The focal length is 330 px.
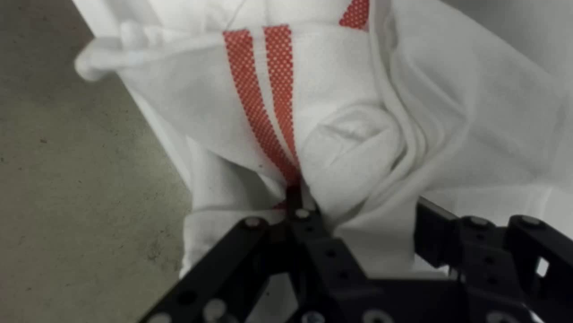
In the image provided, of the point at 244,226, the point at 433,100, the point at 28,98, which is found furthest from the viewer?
the point at 28,98

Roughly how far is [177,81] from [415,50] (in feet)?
0.324

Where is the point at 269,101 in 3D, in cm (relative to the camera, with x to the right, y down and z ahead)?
(-0.7, -2.6, 14.1)

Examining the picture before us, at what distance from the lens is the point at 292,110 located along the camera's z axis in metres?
0.141

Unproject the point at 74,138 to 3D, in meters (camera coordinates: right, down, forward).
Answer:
(-0.605, -0.067, 0.938)

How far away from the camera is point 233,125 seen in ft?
0.477

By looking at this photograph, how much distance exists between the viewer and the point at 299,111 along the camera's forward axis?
5.53 inches

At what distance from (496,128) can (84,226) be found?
1.097 meters

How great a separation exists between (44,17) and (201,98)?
1042 millimetres

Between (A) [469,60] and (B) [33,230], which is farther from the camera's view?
(B) [33,230]

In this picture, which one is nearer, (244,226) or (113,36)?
(244,226)

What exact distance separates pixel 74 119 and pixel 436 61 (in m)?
1.039

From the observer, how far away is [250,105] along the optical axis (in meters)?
0.143

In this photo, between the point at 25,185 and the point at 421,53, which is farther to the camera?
the point at 25,185

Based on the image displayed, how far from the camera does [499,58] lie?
140 mm

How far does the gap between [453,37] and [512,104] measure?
1.55 inches

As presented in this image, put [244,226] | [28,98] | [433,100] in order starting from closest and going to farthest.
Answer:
1. [244,226]
2. [433,100]
3. [28,98]

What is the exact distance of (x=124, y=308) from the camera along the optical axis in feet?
3.304

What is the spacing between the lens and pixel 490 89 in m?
0.140

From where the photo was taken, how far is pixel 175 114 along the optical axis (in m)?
0.142

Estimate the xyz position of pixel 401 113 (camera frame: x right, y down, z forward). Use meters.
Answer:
(0.047, -0.020, 0.135)

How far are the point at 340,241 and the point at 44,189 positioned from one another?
111.6cm

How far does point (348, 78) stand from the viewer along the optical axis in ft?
0.445
